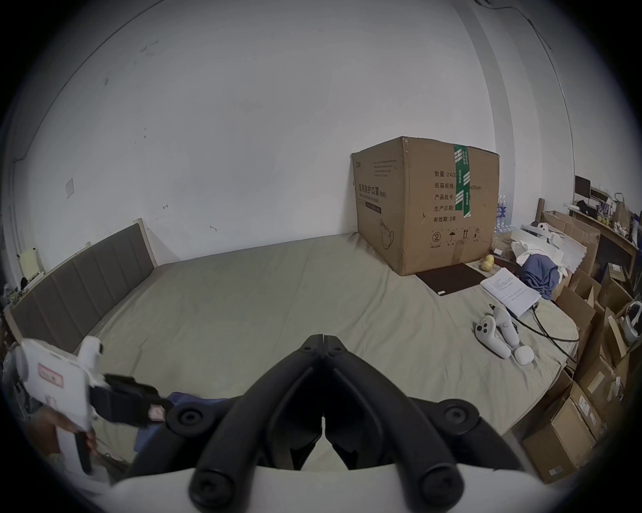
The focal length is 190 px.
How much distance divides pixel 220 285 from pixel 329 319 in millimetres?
513

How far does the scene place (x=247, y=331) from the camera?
0.497 meters

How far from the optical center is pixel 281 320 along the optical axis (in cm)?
53.7

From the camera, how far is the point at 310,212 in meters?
1.174

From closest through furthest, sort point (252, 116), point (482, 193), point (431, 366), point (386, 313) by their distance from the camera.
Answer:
1. point (431, 366)
2. point (386, 313)
3. point (482, 193)
4. point (252, 116)

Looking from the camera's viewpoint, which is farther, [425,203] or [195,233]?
[195,233]

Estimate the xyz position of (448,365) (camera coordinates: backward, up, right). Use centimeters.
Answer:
(-32.1, -24.2, 28.2)

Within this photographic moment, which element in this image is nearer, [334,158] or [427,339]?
[427,339]

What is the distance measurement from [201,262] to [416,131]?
1.630m

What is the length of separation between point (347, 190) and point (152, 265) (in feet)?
4.906

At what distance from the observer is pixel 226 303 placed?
63.1 cm

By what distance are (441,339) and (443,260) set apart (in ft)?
1.334

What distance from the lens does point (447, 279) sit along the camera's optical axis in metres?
0.622

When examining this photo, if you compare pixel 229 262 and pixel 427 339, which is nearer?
pixel 427 339

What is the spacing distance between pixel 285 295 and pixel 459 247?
28.46 inches

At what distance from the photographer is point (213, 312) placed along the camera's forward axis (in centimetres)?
58.8

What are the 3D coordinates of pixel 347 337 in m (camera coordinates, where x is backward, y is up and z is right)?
(-0.452, -0.204, 0.066)

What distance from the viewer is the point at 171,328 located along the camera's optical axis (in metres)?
0.505

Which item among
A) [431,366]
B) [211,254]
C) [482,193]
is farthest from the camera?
[211,254]

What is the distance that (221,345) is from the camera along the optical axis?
0.448 meters

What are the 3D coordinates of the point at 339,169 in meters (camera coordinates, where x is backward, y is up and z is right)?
(-1.088, 0.526, 0.109)

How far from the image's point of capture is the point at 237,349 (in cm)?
43.7

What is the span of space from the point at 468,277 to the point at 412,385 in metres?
0.521
